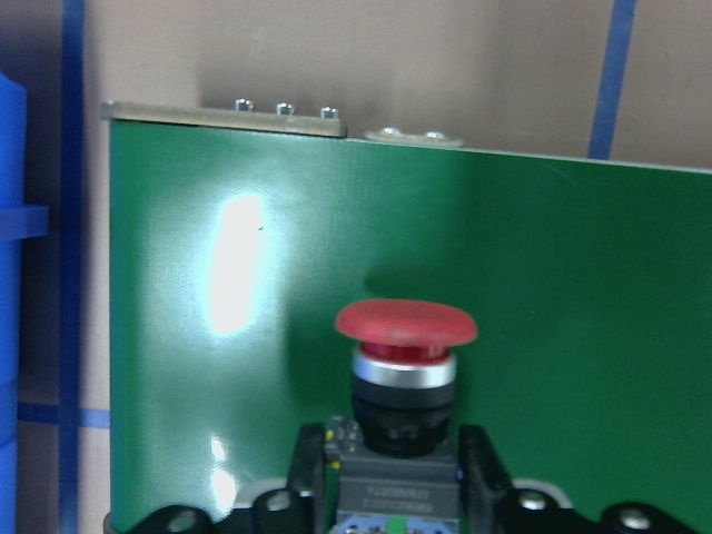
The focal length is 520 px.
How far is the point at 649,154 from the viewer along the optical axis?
0.234 meters

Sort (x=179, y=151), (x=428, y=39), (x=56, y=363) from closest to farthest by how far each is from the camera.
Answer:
1. (x=179, y=151)
2. (x=428, y=39)
3. (x=56, y=363)

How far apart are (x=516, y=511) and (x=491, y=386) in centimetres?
7.1

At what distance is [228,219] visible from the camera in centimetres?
17.0

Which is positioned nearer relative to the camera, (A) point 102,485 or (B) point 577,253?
(B) point 577,253

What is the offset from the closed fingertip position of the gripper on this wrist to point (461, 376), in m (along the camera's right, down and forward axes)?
(0.023, -0.020, 0.018)

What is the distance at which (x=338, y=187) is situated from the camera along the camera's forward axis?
0.168 m

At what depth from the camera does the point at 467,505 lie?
142mm

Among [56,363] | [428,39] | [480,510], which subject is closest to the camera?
[480,510]

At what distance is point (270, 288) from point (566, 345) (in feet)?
0.337

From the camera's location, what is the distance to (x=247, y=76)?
23.0 centimetres

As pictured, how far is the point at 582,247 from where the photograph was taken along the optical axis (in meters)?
0.171

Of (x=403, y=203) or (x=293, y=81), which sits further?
(x=293, y=81)

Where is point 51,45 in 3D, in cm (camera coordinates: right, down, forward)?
(-13.7, -10.0, 22.9)

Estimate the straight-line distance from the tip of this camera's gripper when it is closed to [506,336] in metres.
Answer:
0.054

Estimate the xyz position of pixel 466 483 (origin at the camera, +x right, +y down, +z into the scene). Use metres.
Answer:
(0.030, 0.060, 0.144)

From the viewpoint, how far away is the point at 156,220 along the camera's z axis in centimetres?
17.0

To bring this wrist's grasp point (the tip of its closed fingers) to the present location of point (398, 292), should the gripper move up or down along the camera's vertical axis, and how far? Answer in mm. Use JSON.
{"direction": "up", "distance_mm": 50}

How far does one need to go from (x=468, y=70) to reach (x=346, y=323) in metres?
0.137

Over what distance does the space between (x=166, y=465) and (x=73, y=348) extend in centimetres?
10.3

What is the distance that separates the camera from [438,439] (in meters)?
0.155

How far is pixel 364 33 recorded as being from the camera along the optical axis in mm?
227

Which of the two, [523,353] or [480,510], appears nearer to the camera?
[480,510]

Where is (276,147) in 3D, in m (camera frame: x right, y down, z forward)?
(-0.026, -0.039, 0.166)

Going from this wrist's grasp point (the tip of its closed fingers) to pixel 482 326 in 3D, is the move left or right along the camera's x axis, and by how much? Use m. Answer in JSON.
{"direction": "right", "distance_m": 0.030}

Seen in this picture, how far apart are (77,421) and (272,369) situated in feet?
0.470
